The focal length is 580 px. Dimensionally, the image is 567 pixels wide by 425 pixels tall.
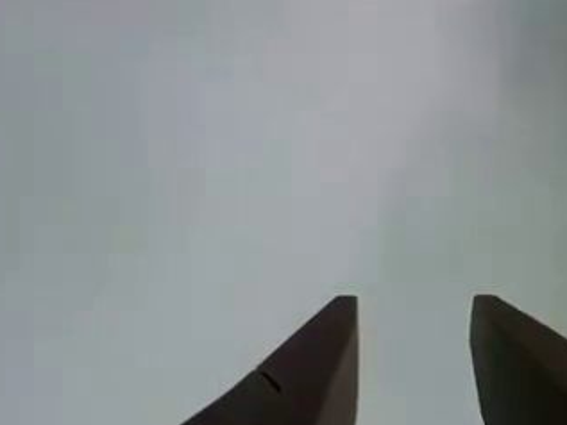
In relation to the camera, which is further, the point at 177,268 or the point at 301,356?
the point at 177,268

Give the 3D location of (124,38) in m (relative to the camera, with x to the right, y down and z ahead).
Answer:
(-0.102, -0.114, 0.402)

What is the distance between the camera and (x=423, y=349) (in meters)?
0.286

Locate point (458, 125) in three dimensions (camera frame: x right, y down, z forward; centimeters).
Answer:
(11.6, -5.8, 37.4)

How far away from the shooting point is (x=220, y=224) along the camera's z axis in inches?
12.76

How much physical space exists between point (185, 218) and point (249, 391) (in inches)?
10.22

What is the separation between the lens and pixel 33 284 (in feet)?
0.985

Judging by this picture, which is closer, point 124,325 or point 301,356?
point 301,356

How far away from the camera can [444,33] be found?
1.397 ft

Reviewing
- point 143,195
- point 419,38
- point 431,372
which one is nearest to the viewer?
point 431,372

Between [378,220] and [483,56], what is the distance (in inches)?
6.88

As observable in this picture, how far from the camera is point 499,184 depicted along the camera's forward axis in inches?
13.69

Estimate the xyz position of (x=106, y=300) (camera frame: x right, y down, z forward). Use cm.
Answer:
(-8.4, 4.3, 29.6)

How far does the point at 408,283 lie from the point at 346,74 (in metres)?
0.161

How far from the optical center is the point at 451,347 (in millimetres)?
286

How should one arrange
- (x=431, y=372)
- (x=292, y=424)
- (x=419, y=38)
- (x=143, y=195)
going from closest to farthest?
(x=292, y=424)
(x=431, y=372)
(x=143, y=195)
(x=419, y=38)

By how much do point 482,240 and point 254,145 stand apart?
146mm

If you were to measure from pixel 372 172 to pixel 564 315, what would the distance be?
0.137 m

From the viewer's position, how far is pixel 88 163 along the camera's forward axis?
34.3 centimetres

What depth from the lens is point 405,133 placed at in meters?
0.368

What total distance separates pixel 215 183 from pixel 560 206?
209mm

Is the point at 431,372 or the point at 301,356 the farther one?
the point at 431,372

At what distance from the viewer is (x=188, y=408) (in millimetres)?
268
